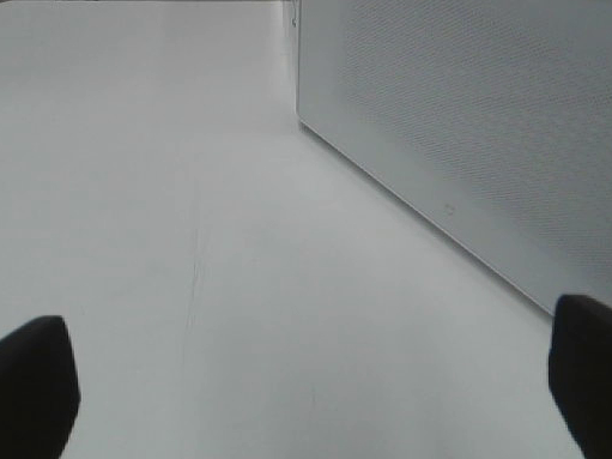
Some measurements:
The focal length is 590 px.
point 454,294 camera distance: 44.0cm
how much farther point 229,200 is than point 241,448: 13.1cm
greater camera distance (point 387,132, point 588,410): point 387,132
point 67,263 distance from viewpoint: 45.4cm
